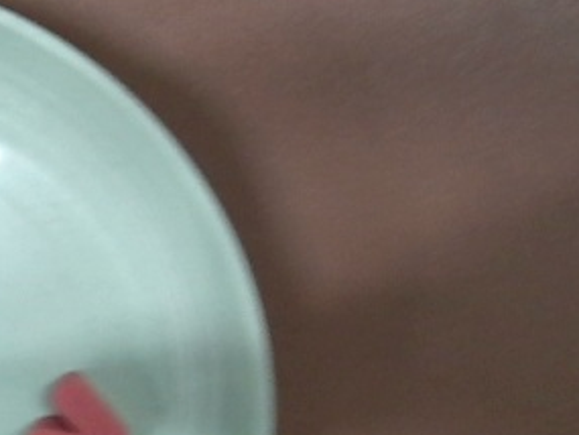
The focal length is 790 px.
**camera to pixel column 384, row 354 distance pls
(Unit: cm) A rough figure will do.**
21 cm from the camera.

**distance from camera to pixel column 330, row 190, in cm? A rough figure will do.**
20 cm from the camera.

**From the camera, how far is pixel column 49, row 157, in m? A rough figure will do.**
0.19 m.

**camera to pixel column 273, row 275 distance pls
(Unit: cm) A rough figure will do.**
Pixel column 273, row 275 sits about 20 cm away.

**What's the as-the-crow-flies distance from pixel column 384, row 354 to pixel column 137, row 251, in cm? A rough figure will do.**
Close to 7 cm.

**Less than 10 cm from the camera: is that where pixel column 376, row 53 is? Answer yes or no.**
No.

